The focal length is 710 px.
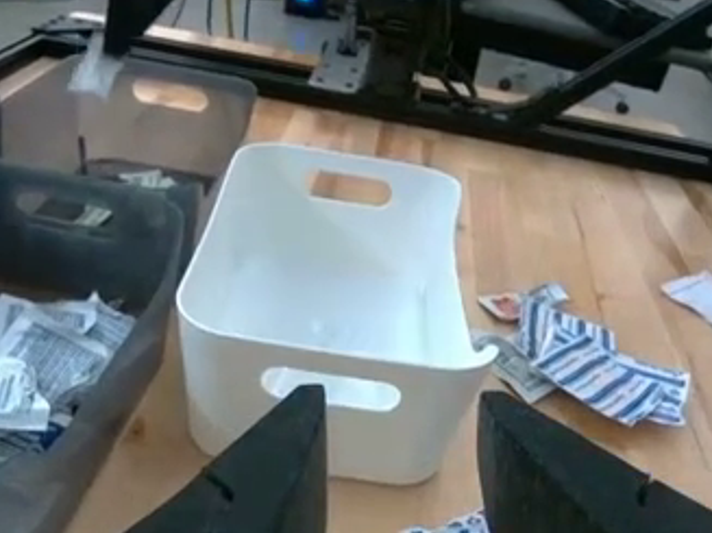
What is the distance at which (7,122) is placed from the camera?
0.424 m

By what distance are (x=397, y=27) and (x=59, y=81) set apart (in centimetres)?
33.0

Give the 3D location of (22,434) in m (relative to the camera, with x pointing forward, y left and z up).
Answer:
(0.265, 0.128, -0.064)

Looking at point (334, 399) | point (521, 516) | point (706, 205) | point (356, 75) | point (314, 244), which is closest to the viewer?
point (521, 516)

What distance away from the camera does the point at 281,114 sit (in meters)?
0.596

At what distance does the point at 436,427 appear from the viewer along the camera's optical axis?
289 millimetres

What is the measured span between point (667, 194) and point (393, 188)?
0.248 meters

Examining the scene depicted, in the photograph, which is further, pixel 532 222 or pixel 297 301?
pixel 532 222

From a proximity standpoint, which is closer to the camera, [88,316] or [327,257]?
[88,316]

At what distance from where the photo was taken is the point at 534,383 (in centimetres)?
36.5

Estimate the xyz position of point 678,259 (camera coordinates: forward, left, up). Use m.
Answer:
(0.478, -0.217, 0.004)

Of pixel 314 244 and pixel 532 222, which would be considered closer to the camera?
pixel 314 244

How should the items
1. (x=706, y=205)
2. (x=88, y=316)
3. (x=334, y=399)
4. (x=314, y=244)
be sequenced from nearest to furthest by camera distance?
1. (x=334, y=399)
2. (x=88, y=316)
3. (x=314, y=244)
4. (x=706, y=205)

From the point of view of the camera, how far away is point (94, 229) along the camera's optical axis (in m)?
0.363

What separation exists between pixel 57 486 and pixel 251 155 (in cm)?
21.0

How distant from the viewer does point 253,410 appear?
0.961 feet

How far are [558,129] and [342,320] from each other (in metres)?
0.335

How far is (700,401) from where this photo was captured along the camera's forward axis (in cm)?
36.9

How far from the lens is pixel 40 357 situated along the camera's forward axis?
29.6 cm

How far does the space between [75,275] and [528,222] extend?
29.6cm

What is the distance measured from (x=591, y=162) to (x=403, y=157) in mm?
157

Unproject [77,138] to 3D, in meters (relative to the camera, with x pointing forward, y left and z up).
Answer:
(0.519, 0.205, 0.094)

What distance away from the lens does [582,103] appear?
675 mm
